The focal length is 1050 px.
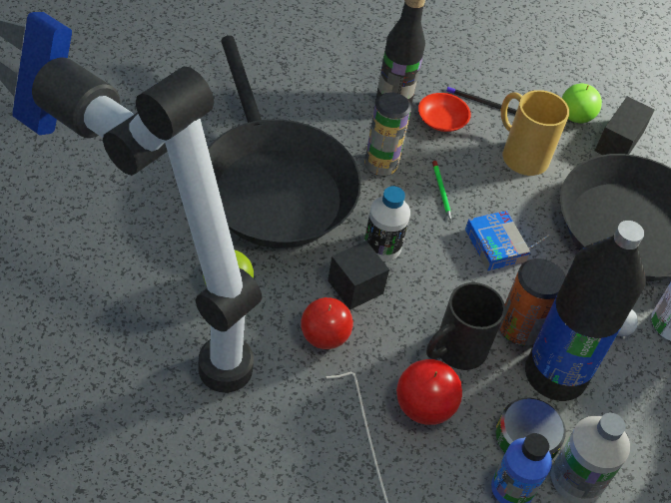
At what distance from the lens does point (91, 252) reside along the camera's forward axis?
4.832 feet

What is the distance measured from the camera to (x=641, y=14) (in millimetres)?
1939

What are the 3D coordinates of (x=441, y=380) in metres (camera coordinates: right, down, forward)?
(0.133, 0.162, 1.315)

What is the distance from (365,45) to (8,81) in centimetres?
72.1

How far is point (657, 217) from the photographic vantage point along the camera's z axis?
1.625m

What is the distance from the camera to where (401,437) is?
1.347 meters

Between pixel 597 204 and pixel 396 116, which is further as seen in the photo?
pixel 597 204

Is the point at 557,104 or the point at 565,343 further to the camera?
the point at 557,104

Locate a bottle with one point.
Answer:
(587,314)

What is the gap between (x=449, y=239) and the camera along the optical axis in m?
1.558

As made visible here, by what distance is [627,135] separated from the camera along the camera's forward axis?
1655mm

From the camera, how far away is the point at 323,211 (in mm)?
1560

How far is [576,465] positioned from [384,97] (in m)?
0.597

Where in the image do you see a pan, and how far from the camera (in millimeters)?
(651,205), 1639 millimeters

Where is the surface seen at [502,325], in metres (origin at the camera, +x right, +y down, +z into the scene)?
(0.231, 0.103, 1.449)

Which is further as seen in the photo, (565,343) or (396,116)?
(396,116)

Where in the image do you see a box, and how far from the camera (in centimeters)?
(497, 241), 153.2 centimeters

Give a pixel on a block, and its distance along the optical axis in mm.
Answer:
[357,274], 1427 mm

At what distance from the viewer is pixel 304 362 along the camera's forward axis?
4.592 ft

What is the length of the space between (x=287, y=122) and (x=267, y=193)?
0.121m

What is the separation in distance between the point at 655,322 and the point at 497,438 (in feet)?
1.025
